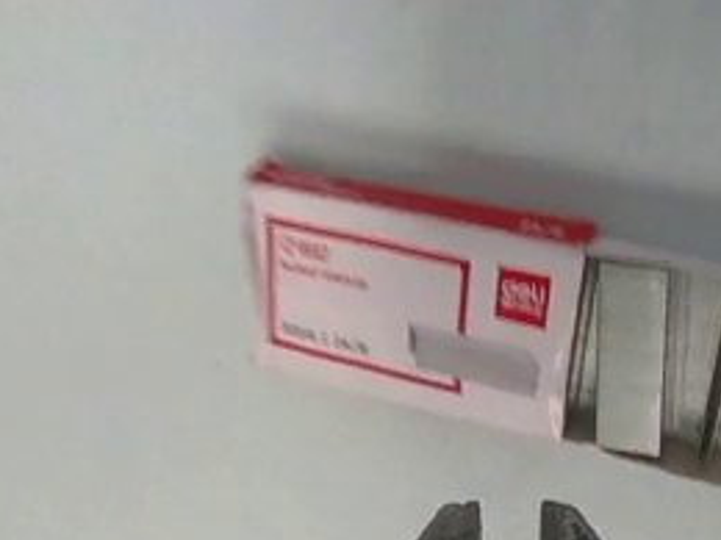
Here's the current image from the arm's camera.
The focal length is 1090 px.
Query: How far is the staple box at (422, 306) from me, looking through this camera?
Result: ~19.8 cm.
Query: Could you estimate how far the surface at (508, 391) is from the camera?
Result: ~19.5 cm.
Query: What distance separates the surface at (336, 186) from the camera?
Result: ~20.8 cm.
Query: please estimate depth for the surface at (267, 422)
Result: ~24.3 cm.
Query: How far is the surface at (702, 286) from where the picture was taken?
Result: ~17.7 cm.
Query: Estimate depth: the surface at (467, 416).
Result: ~20.1 cm.
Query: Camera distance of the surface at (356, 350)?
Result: ~20.8 cm.
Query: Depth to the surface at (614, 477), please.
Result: ~20.3 cm.
